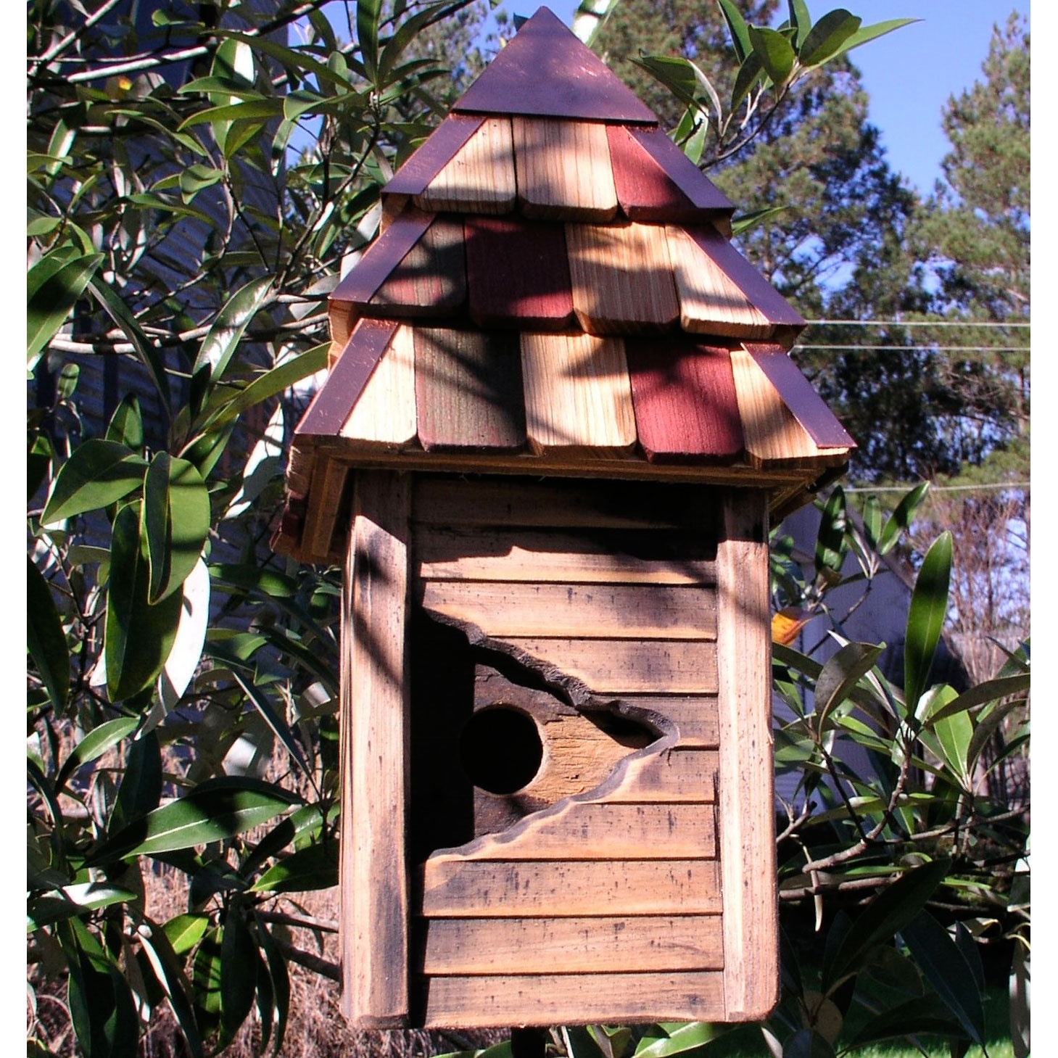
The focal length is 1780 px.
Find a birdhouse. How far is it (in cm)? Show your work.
Pixel: (557, 564)
Edge pixels: (549, 16), (549, 1023)
Size in the image = 1023 - 16 = 1007 px
Physical size ≈ 39.1 cm
Depth = focal length × physical size / size in the image = 1780 × 39.1 / 1007 = 69.1 cm
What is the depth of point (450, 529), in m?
0.69
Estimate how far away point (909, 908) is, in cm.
75.5
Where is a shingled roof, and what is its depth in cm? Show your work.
Pixel: (557, 312)
Edge pixels: (332, 312), (793, 312)
Size in the image = 793 - 332 = 461 px
Physical size ≈ 18.0 cm
Depth = focal length × physical size / size in the image = 1780 × 18.0 / 461 = 69.5 cm
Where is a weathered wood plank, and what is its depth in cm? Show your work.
Pixel: (377, 750)
Edge pixels: (377, 470), (377, 1025)
Size in the image = 1025 - 470 = 555 px
Physical size ≈ 20.8 cm
Depth = focal length × physical size / size in the image = 1780 × 20.8 / 555 = 66.7 cm
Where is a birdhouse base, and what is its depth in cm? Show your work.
Pixel: (555, 753)
Edge pixels: (547, 478), (564, 1020)
Size in the image = √((564 - 547)² + (1020 - 478)²) = 542 px
Physical size ≈ 21.0 cm
Depth = focal length × physical size / size in the image = 1780 × 21.0 / 542 = 69.0 cm
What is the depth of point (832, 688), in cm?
78.2
